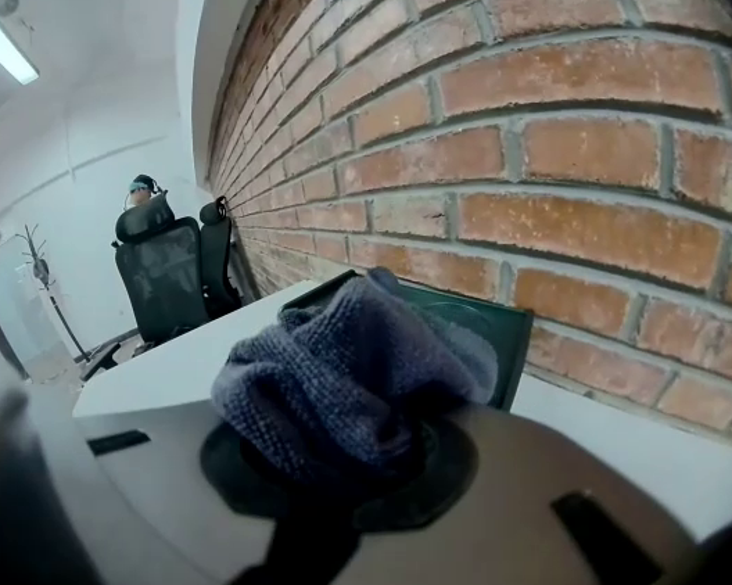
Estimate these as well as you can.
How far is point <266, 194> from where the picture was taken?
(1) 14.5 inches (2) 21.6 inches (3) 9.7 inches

2

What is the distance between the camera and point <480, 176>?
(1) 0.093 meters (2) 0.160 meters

2

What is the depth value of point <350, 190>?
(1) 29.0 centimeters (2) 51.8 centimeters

1

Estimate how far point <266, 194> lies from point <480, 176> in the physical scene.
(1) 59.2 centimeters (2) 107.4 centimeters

1

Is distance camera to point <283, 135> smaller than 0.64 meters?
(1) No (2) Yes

2

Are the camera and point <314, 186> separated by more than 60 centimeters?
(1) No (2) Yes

1

